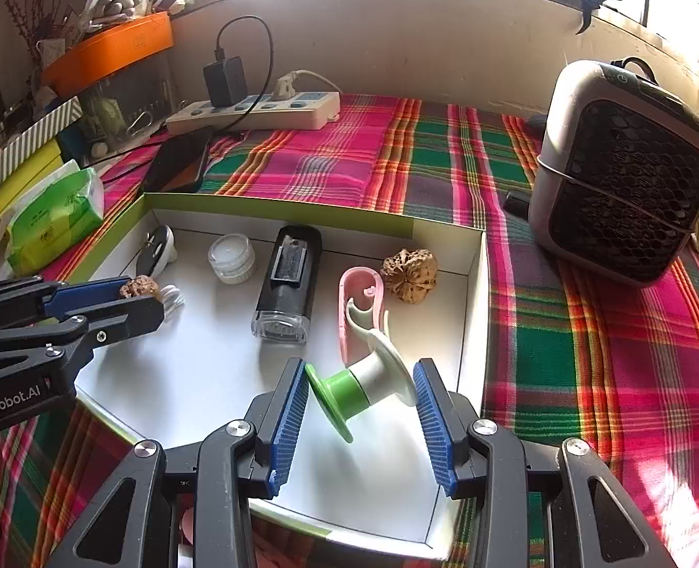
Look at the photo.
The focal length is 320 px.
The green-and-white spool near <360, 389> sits 11 centimetres from the camera.
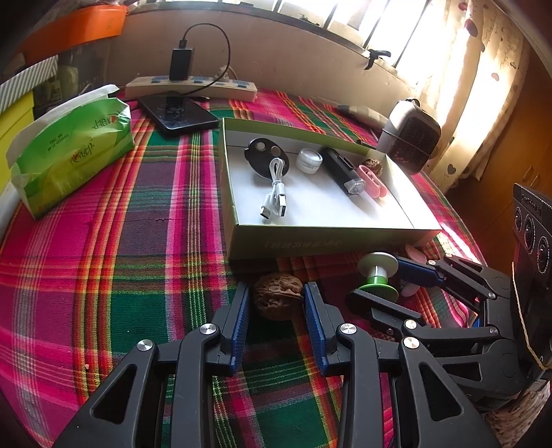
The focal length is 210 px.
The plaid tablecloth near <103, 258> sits 11 centimetres from the camera.
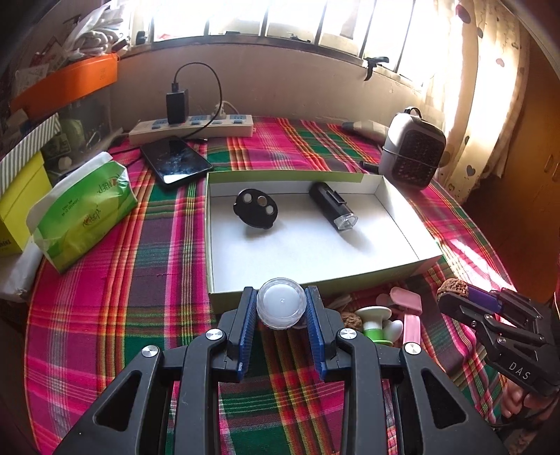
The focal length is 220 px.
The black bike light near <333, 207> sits 24 centimetres from the camera.
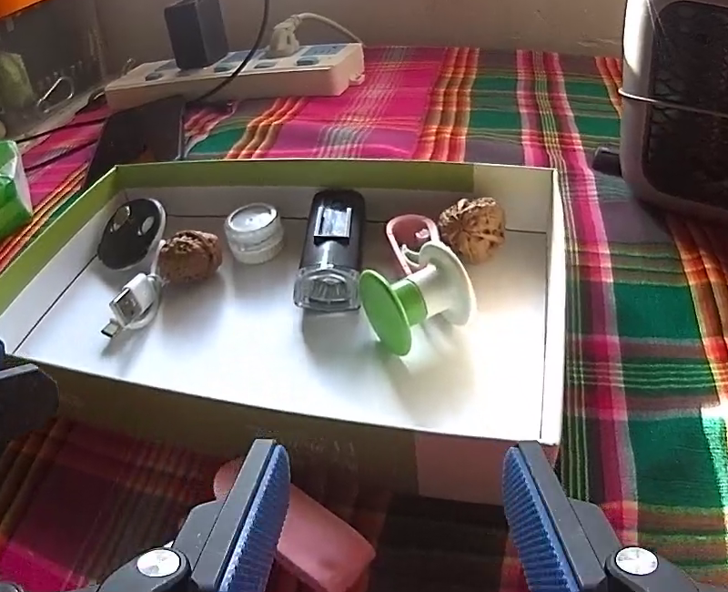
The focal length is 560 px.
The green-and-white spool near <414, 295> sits 20 centimetres from the camera.
